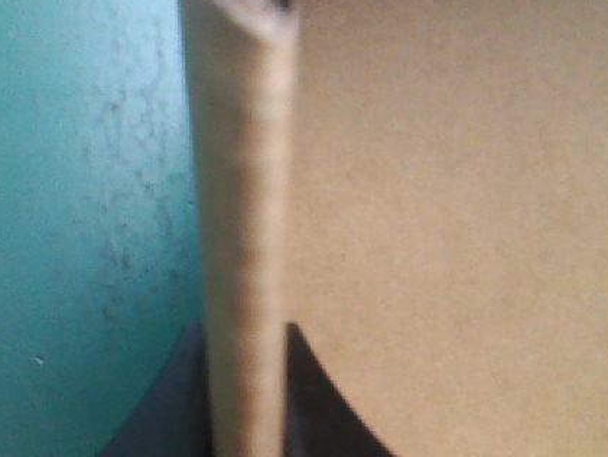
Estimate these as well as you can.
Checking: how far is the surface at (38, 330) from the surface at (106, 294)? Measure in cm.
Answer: About 2.4 cm apart.
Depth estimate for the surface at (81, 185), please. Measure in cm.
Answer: About 23.2 cm.
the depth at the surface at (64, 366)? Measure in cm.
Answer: I'd estimate 22.6 cm.
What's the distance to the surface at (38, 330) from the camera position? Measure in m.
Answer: 0.225 m or so.
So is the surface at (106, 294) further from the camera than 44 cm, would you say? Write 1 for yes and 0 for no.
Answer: 0
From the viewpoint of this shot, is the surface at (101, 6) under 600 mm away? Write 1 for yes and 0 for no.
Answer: 1
